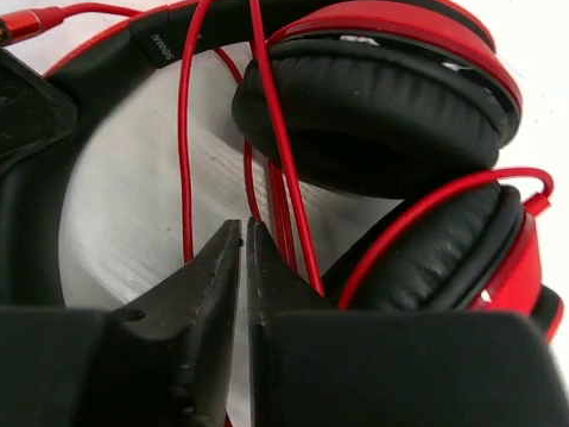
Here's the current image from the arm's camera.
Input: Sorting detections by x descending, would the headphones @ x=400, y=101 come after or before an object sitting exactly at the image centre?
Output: before
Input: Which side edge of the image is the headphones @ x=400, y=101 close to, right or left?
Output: right
